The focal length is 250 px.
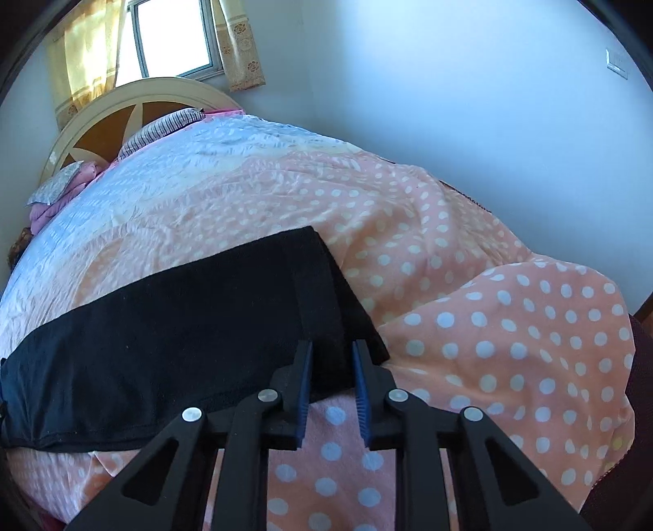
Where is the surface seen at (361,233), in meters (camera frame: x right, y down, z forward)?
(0.026, -0.039, 0.201)

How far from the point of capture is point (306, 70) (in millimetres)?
1447

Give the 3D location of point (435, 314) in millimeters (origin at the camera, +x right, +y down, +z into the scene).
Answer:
(60, 19, 133)

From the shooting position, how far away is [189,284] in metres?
0.170

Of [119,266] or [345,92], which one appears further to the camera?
[345,92]

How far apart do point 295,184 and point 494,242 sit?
252mm

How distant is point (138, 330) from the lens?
15.2 cm

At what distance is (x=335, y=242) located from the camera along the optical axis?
0.643 ft

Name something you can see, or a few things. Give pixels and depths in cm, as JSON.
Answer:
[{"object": "white wall", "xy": [469, 102], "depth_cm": 72.2}, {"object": "pants", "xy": [183, 327], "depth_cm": 15.2}]

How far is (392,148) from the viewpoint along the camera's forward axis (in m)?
1.283

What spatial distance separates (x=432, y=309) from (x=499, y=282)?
0.159 ft

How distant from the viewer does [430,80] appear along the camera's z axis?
2.643ft

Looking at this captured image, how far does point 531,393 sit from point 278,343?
14.4cm

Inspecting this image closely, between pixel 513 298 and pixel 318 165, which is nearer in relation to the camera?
pixel 513 298

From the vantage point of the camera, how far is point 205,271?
176 millimetres

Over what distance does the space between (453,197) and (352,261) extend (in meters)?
0.186

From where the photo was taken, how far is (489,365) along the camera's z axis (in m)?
0.104
